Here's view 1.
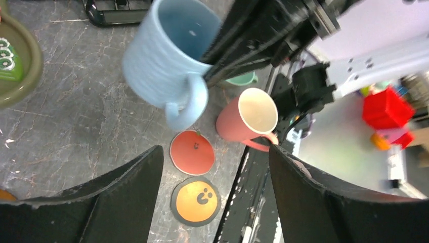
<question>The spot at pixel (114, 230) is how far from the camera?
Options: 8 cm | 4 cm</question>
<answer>8 cm</answer>
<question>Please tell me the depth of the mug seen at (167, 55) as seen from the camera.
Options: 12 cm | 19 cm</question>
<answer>19 cm</answer>
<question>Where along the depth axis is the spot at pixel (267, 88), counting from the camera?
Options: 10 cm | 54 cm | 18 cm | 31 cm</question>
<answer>54 cm</answer>
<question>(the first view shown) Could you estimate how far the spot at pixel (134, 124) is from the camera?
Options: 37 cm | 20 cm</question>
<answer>37 cm</answer>
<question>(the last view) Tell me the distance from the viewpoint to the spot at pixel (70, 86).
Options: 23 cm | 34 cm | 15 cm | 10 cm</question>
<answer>34 cm</answer>
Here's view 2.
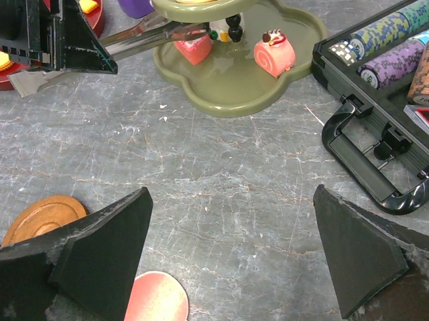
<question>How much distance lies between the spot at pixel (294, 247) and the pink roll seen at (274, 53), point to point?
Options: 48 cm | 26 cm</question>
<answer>26 cm</answer>
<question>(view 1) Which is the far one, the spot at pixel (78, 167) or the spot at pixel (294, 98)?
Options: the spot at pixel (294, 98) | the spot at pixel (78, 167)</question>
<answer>the spot at pixel (294, 98)</answer>
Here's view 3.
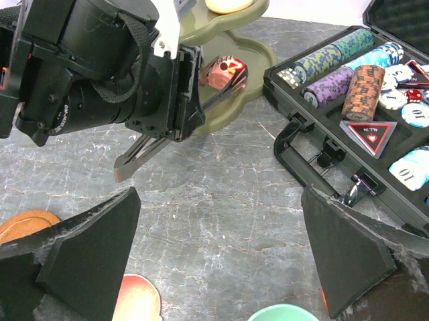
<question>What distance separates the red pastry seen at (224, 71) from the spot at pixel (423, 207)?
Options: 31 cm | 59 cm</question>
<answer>31 cm</answer>
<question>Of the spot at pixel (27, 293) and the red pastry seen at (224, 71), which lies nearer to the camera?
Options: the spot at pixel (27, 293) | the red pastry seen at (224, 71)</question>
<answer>the spot at pixel (27, 293)</answer>
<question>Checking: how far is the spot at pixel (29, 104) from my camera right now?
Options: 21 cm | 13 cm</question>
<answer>21 cm</answer>
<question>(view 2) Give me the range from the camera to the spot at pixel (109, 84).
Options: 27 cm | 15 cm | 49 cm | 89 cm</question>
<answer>49 cm</answer>
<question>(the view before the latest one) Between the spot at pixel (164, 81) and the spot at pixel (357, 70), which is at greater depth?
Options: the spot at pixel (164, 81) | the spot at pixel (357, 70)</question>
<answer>the spot at pixel (164, 81)</answer>
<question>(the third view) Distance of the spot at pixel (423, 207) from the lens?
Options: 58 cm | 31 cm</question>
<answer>31 cm</answer>
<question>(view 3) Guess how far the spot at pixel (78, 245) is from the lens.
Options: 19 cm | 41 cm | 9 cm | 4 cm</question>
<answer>9 cm</answer>
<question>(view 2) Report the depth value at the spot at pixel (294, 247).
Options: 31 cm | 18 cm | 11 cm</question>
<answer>31 cm</answer>
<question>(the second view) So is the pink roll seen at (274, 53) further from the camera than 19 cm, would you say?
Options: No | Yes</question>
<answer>Yes</answer>
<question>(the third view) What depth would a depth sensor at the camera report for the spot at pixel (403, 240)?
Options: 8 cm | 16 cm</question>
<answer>8 cm</answer>
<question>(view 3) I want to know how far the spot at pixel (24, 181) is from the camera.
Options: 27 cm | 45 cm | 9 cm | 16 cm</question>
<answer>45 cm</answer>
